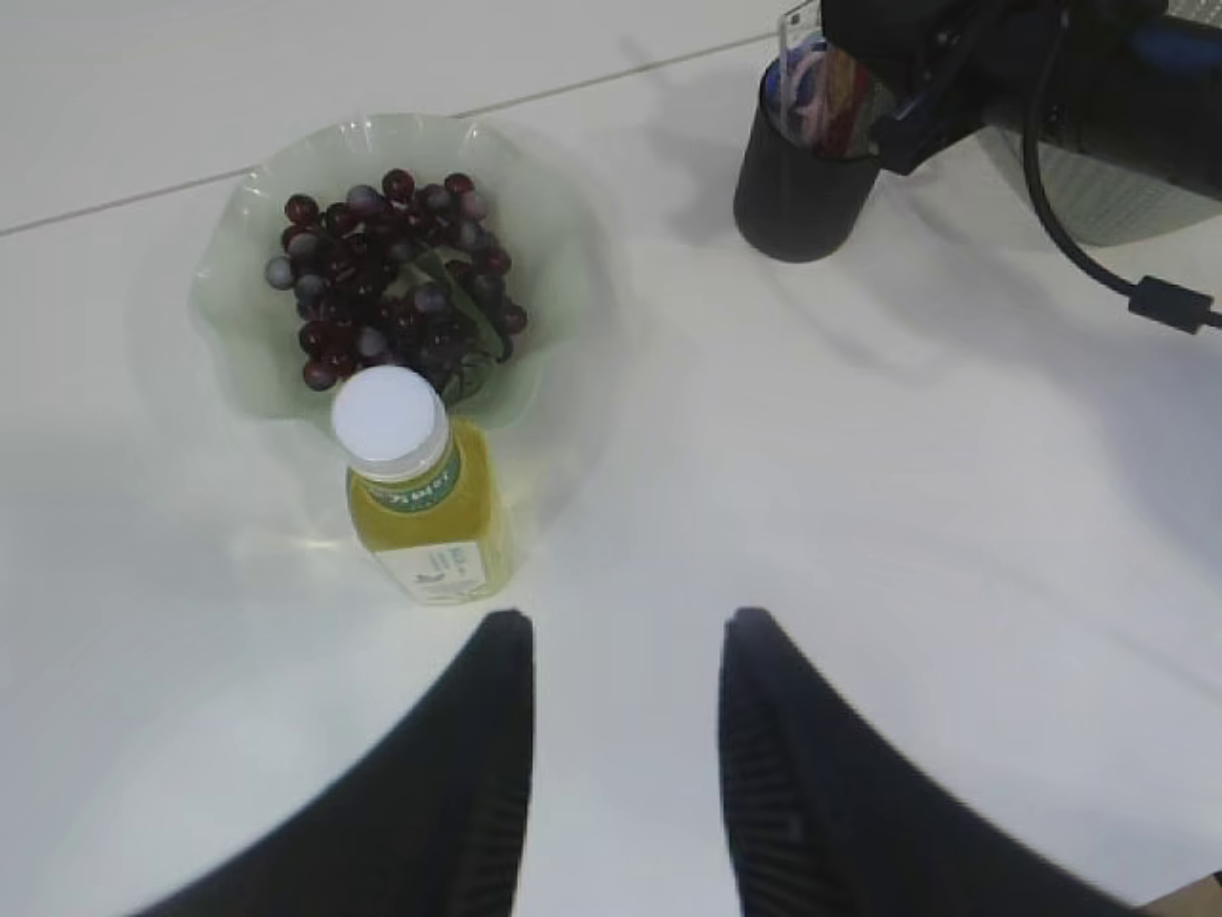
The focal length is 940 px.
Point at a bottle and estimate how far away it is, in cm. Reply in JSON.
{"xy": [426, 511], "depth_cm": 38.4}
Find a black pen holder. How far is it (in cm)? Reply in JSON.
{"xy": [799, 201], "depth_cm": 54.6}
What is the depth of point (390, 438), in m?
0.34
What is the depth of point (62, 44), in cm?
65.5
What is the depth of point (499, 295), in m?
0.55
